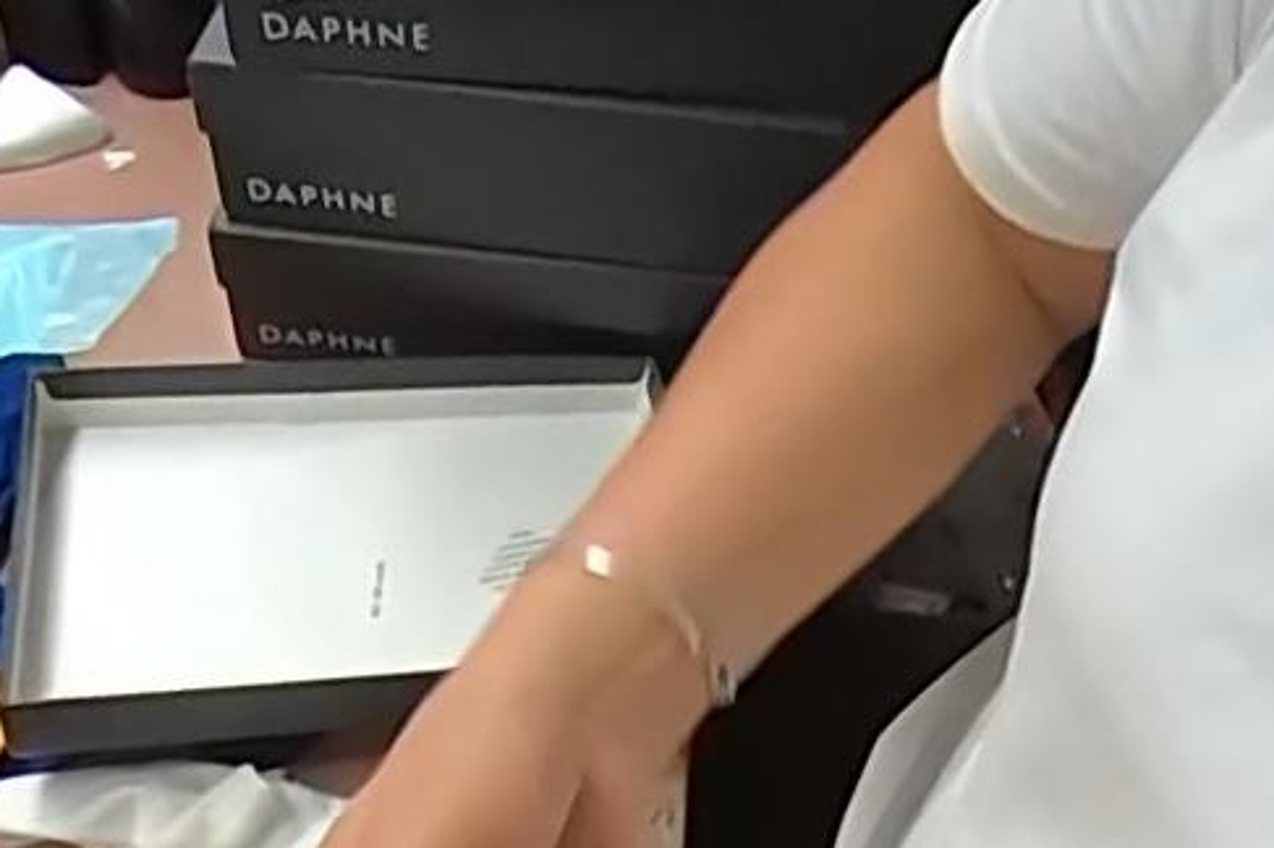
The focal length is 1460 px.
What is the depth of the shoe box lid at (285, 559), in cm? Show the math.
Endpoints: (24, 427), (650, 411)
Actual size ≈ 30.7 cm
Size in pixels = √((650 − 24)² + (427 − 411)²) = 626 px
Depth = focal length × actual size / size in pixels = 1460 × 30.7 / 626 = 71.6 cm
